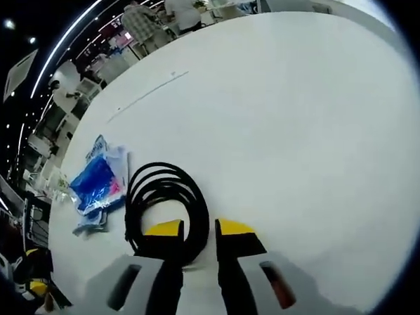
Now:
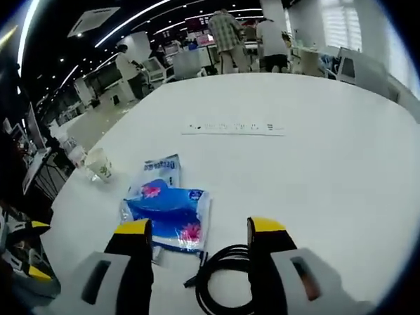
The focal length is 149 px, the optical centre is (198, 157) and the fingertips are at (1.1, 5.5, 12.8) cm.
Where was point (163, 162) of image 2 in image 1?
[95, 148]
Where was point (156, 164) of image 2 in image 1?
[91, 153]
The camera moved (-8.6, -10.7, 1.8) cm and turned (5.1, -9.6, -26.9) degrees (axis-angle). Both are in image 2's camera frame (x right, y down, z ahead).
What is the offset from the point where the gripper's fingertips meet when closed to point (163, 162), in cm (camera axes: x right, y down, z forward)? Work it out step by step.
Same point in image 1: (95, 148)
Lens distortion: too large to triangulate
Depth ≈ 32.1 cm
Right of the camera ≈ -7.8 cm
Down from the camera ≈ 1.1 cm
From the fingertips = (right, down, depth) - fingertips = (-7.8, 1.1, 32.1) - (1.1, 5.5, 12.8) = (-8.9, -4.4, 19.3) cm
Would closing now pinch that exact spot? no
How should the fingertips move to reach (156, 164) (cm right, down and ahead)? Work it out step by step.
Same point in image 1: (91, 153)
Lens distortion: too large to triangulate
Depth ≈ 33.0 cm
Right of the camera ≈ -9.7 cm
Down from the camera ≈ 1.7 cm
From the fingertips = (right, down, depth) - fingertips = (-9.7, 1.7, 33.0) - (1.1, 5.5, 12.8) = (-10.8, -3.8, 20.2) cm
Would closing now pinch that exact spot? no
